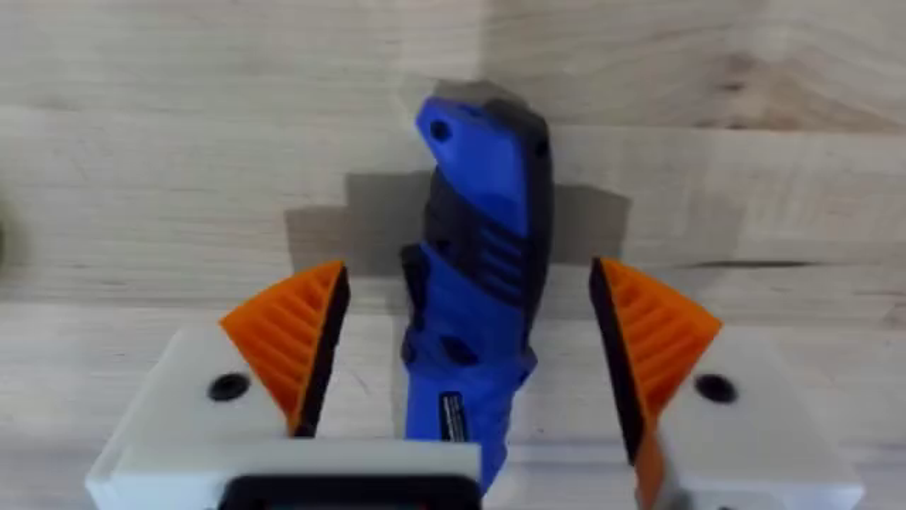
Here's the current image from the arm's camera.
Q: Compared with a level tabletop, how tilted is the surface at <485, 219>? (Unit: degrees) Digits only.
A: 5
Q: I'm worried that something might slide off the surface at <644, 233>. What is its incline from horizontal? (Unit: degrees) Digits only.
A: 0
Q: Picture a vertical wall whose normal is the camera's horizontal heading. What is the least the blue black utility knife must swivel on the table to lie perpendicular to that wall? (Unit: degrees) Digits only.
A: 1
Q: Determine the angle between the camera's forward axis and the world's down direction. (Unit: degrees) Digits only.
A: 31
